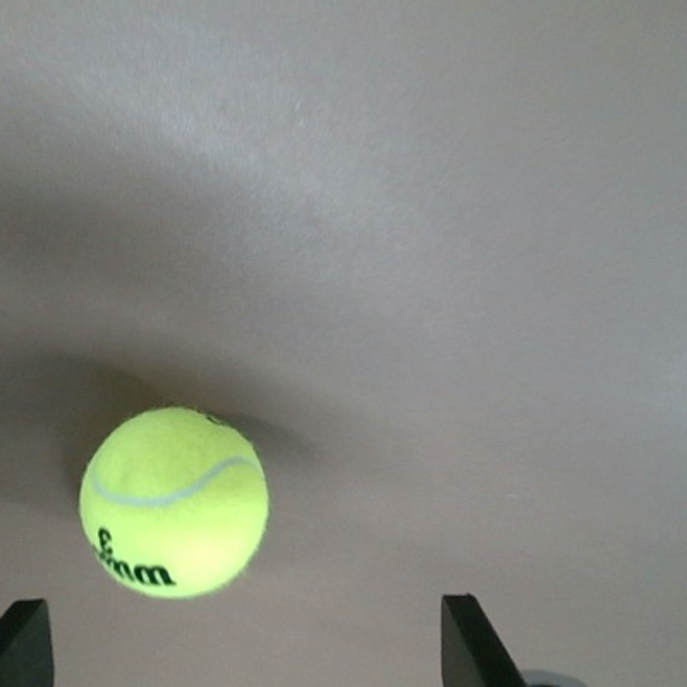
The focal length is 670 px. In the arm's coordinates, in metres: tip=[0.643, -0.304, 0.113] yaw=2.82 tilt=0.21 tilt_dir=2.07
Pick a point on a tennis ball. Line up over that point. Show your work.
Tennis ball: pixel (174, 488)
Spot straight below the gripper: (227, 498)
Error right in the picture: about -0.017 m
Error up in the picture: about 0.007 m
Picture right, in the arm's axes = (cos(yaw), sin(yaw)) = (cos(2.82), sin(2.82)) = (-0.949, 0.316)
Picture up, in the arm's axes = (-sin(yaw), cos(yaw)) = (-0.316, -0.949)
Move = error right * picture right + error up * picture up = -0.017 * (-0.949, 0.316) + 0.007 * (-0.316, -0.949) = (0.014, -0.012) m
New position = tip + move = (0.643, -0.304) + (0.014, -0.012) = (0.657, -0.316) m
Length of the move = sqrt(0.014^2 + (-0.012)^2) = 0.018 m
Lined up to begin with (within 0.02 m)? 0.018 < 0.02, so yes
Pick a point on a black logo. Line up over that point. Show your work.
Black logo: pixel (143, 574)
Spot straight below the gripper: (227, 498)
Error right in the picture: about -0.029 m
Error up in the picture: about -0.022 m
Picture right, in the arm's axes = (cos(yaw), sin(yaw)) = (cos(2.82), sin(2.82)) = (-0.949, 0.316)
Picture up, in the arm's axes = (-sin(yaw), cos(yaw)) = (-0.316, -0.949)
Move = error right * picture right + error up * picture up = -0.029 * (-0.949, 0.316) + (-0.022) * (-0.316, -0.949) = (0.034, 0.012) m
New position = tip + move = (0.643, -0.304) + (0.034, 0.012) = (0.677, -0.292) m
Length of the move = sqrt(0.034^2 + 0.012^2) = 0.036 m
Lined up to begin with (within 0.02 m)? 0.036 >= 0.02, so no
